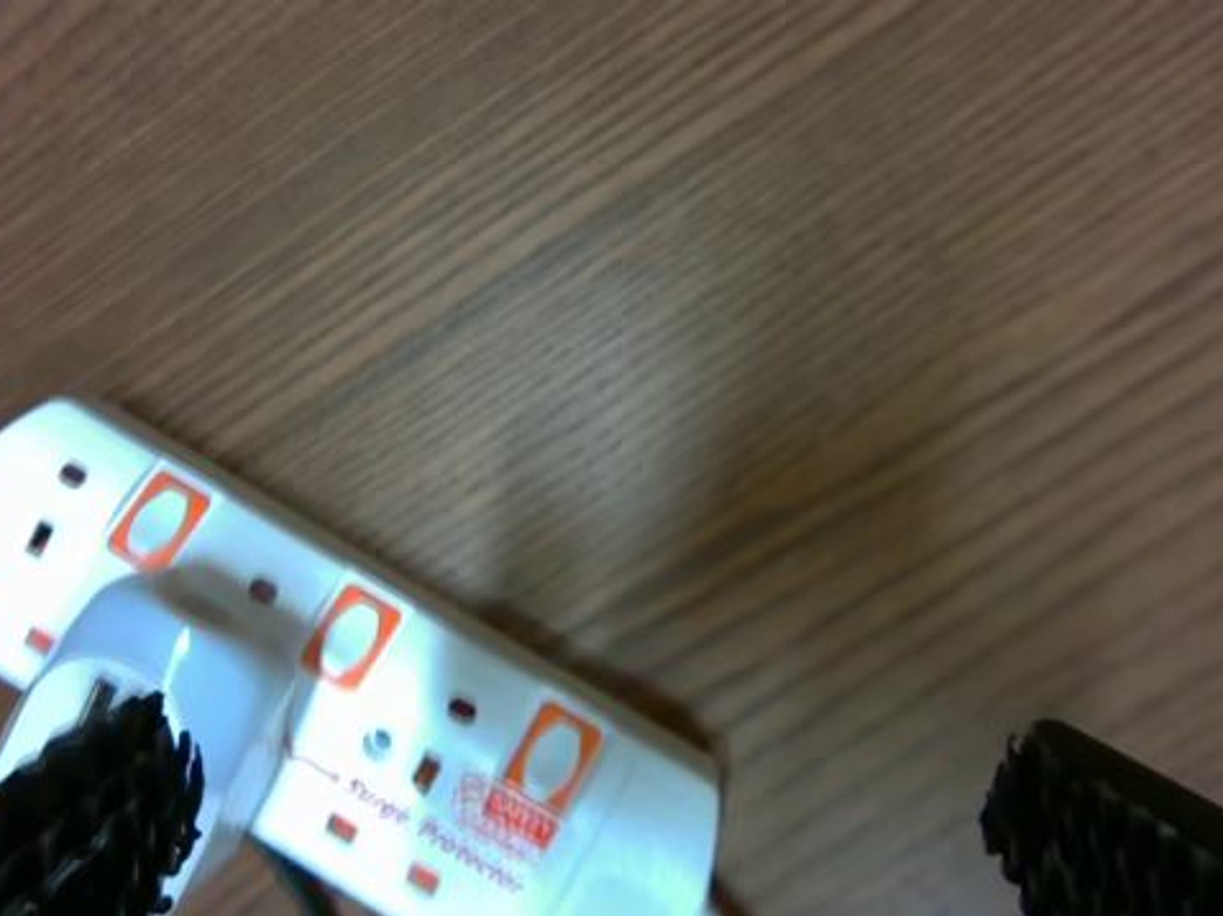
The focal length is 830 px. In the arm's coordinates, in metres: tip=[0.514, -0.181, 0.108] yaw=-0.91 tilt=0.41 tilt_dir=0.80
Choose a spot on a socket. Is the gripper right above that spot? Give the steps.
Socket: pixel (482, 794)
Spot straight below the gripper: (644, 584)
Error right in the picture ≈ -0.036 m
Error up in the picture ≈ -0.045 m
Picture right, in the arm's axes = (cos(yaw), sin(yaw)) = (cos(-0.91), sin(-0.91)) = (0.614, -0.790)
Picture up, in the arm's axes = (-sin(yaw), cos(yaw)) = (0.790, 0.614)
Move = error right × picture right + error up × picture up = -0.036 × (0.614, -0.790) + (-0.045) × (0.790, 0.614) = (-0.058, 0.001) m
Goal = tip + move = (0.514, -0.181) + (-0.058, 0.001) = (0.456, -0.180) m
Distance to move = √((-0.058)² + 0.001²) = 0.058 m
Lined up (within 0.02 m)? 0.058 ≥ 0.02, so no
